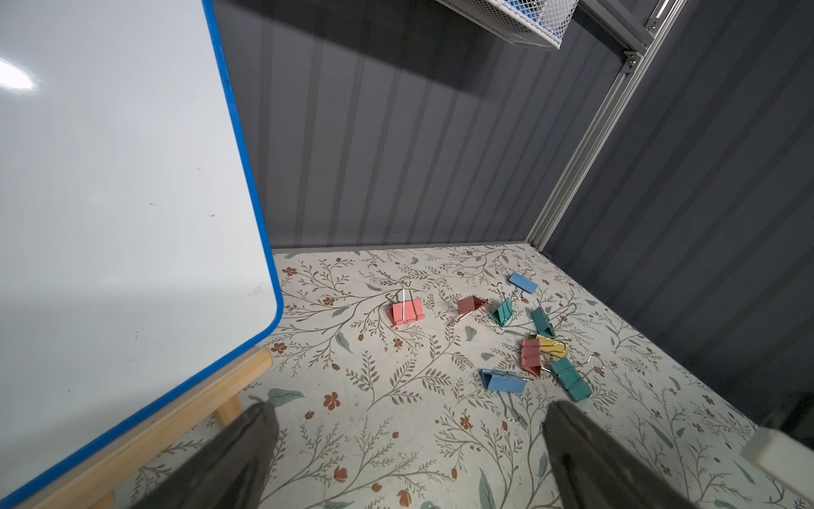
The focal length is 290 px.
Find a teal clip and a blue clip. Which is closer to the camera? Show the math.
Teal clip: at (538, 315), depth ≈ 48.4 cm
Blue clip: at (498, 380), depth ≈ 34.1 cm
Depths: 34.1 < 48.4
Closer: blue clip
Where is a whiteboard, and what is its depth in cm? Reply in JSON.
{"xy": [140, 287], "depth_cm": 15.1}
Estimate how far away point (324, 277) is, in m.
0.420
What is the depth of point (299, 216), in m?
0.462
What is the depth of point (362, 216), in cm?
51.9
